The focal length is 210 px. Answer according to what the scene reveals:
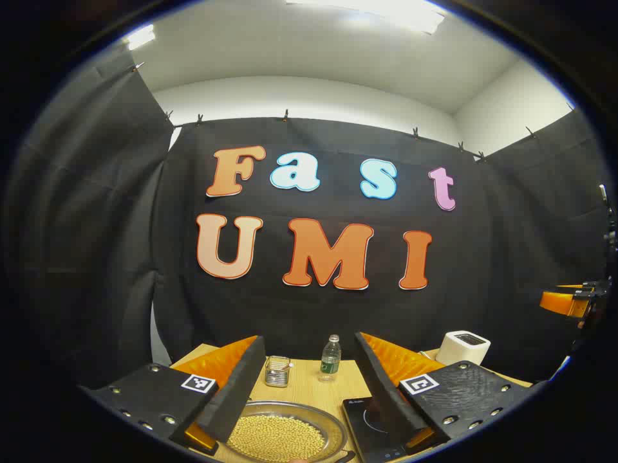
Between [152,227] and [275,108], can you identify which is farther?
[275,108]

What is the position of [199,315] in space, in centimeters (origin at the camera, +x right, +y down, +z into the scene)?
(-53.0, 45.9, 81.5)

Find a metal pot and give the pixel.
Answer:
(282, 433)

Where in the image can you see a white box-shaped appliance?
(463, 347)

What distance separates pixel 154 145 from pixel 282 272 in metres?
1.05

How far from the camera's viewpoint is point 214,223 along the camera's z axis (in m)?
0.85

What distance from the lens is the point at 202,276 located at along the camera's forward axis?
2.722ft

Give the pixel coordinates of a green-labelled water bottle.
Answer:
(331, 355)

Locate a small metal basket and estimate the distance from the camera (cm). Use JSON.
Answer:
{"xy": [277, 371], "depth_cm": 52.4}

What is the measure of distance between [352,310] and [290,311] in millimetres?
271

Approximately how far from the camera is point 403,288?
831 millimetres

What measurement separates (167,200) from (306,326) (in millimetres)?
956

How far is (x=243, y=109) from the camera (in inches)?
48.05

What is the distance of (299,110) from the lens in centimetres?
125.8

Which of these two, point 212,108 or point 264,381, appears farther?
point 212,108

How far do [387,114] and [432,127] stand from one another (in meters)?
0.44

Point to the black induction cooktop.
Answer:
(369,427)

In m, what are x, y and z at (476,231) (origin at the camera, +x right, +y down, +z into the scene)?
(0.934, -0.004, 0.871)

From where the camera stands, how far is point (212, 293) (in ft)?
2.71

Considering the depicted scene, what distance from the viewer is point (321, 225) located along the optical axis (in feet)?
2.85

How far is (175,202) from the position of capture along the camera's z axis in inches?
34.04

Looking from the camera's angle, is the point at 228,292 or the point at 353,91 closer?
the point at 228,292
